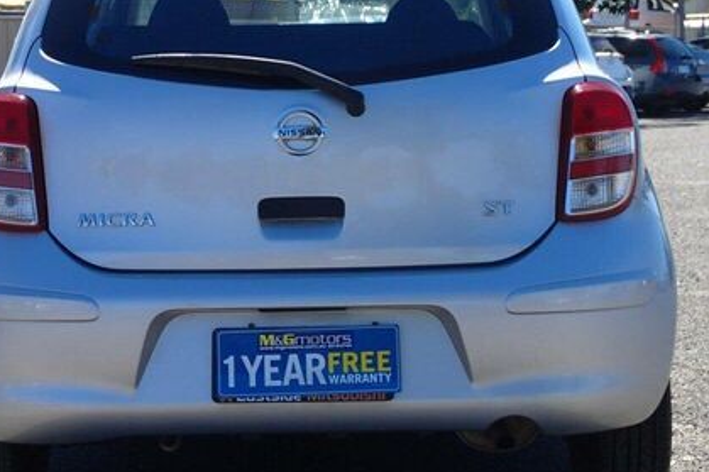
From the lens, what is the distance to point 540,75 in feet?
13.8

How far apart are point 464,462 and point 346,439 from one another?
1.47 feet

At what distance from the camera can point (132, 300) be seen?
4021 mm

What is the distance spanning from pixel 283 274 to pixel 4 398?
71 centimetres

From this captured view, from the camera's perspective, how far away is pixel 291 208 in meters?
4.12

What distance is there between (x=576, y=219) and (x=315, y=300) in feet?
2.12

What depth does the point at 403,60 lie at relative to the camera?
4.20m

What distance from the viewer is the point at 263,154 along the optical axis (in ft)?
13.5

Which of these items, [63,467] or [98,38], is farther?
[63,467]

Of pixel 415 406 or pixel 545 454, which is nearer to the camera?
pixel 415 406

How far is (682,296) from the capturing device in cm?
862

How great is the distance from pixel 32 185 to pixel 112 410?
563 millimetres

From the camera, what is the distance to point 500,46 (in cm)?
426

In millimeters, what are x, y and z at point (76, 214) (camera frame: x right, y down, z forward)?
(-648, -51, 4126)

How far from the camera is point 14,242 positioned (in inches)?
163

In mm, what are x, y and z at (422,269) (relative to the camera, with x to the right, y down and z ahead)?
(157, 78, 4096)

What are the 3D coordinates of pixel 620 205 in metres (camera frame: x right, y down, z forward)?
(0.63, -0.07, 4.20)

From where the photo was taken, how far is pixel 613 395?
4145mm

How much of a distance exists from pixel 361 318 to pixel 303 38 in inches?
27.8

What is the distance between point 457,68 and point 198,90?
615 mm
